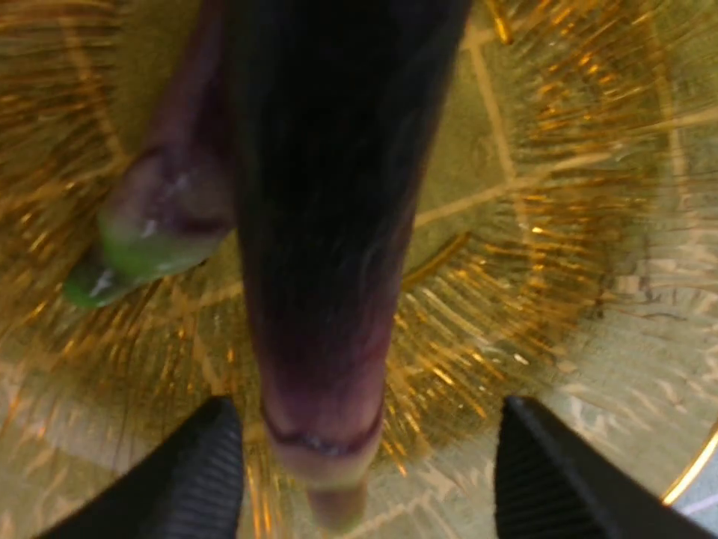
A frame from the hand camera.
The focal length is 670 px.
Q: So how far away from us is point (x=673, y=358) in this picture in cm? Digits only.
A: 20.3
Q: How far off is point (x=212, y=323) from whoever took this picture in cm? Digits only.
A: 17.7
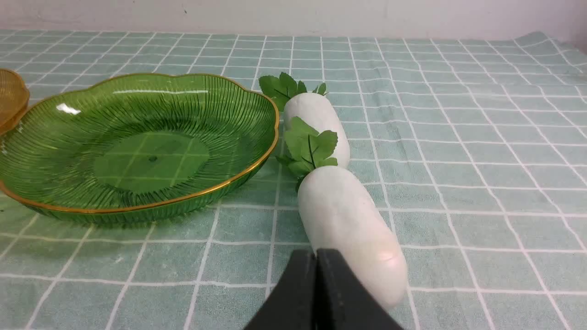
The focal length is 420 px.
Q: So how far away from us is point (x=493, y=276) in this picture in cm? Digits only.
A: 29.6
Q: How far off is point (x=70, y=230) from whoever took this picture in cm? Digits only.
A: 32.6
